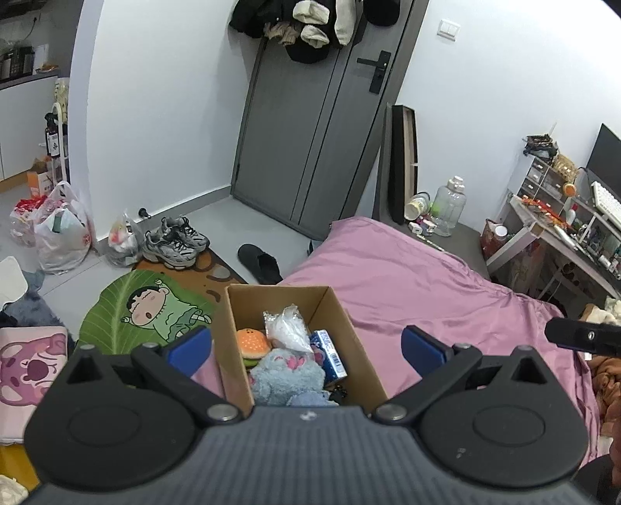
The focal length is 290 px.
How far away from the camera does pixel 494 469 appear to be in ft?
0.115

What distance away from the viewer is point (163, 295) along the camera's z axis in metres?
1.001

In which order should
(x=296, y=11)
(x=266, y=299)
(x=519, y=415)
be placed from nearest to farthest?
(x=519, y=415) < (x=266, y=299) < (x=296, y=11)

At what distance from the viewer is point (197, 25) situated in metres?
0.861

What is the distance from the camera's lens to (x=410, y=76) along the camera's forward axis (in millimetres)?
1027

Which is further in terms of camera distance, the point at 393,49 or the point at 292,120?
the point at 292,120

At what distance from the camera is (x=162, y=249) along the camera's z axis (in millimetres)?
1085

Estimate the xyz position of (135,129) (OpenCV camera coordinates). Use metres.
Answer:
(-0.702, -0.531, 0.944)

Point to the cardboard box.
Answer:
(283, 302)

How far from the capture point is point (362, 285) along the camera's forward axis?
1.956ft

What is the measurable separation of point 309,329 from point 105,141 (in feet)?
3.399

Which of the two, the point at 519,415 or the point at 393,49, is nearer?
the point at 519,415

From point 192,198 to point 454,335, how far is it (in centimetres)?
140.8

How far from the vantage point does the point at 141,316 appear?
35.35 inches

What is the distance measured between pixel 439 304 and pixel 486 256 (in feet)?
1.774

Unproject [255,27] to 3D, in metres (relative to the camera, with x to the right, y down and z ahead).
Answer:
(-0.253, -1.119, 1.050)

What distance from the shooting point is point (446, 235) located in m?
1.020

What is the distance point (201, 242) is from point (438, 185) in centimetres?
109.2
